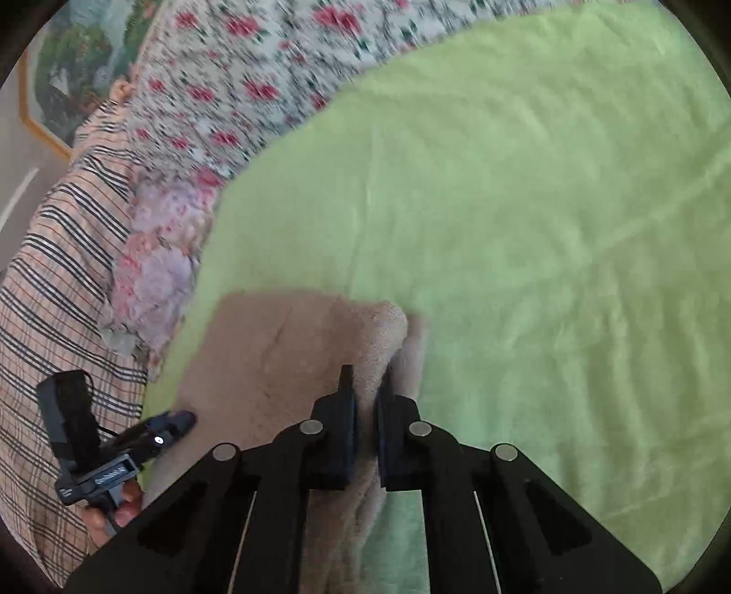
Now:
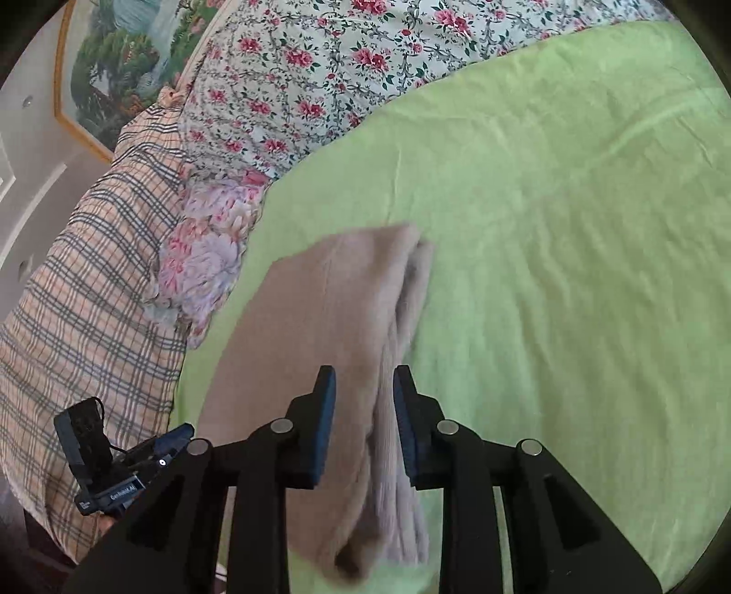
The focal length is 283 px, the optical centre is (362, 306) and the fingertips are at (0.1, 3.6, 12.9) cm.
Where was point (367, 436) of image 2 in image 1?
out of view
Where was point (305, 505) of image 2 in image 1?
out of view
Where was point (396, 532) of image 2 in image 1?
out of view
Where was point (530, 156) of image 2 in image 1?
[588, 167]
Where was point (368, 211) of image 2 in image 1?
[335, 230]
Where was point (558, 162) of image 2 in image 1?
[630, 184]
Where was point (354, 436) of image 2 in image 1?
out of view
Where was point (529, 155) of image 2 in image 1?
[586, 165]
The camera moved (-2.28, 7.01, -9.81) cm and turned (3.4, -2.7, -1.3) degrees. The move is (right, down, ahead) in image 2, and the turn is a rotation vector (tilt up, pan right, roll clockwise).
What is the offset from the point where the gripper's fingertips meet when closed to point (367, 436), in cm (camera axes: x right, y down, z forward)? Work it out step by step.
Same point in image 1: out of view, so can't triangulate
Depth ~ 13.8 cm
Right of the camera ~ 0.2 cm
Down from the camera ~ 6.8 cm
Offset = (right, down, depth) - fingertips = (0.2, 6.8, 13.8) - (0.1, 3.6, 12.9) = (0.1, 3.2, 0.9) cm
Between the fingers? no
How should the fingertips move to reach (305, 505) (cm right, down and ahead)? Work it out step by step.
Same point in image 1: out of view, so can't triangulate
Depth ~ 12.4 cm
Right of the camera ~ -3.1 cm
Down from the camera ~ 10.8 cm
Offset = (right, down, depth) - fingertips = (-3.1, 10.8, 12.4) - (0.1, 3.6, 12.9) = (-3.2, 7.2, -0.5) cm
Between the fingers? no
